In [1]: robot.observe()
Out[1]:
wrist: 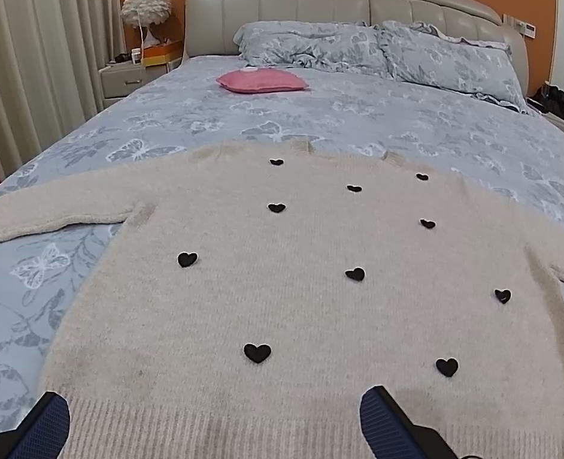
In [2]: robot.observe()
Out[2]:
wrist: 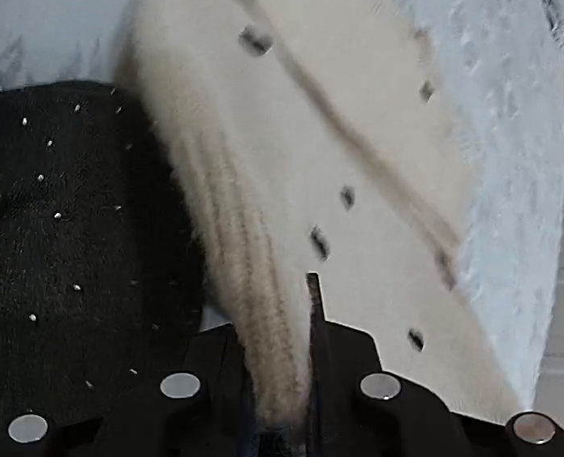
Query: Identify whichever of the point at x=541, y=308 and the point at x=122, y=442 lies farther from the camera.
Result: the point at x=541, y=308
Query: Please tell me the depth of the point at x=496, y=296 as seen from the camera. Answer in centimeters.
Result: 83.5 cm
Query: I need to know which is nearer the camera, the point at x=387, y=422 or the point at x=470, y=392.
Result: the point at x=387, y=422
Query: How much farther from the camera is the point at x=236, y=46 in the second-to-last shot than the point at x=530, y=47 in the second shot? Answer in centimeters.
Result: 43.8 cm
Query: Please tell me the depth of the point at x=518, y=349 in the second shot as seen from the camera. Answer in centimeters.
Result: 97.3 cm
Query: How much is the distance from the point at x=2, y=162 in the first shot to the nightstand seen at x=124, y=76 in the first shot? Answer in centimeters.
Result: 88.1 cm
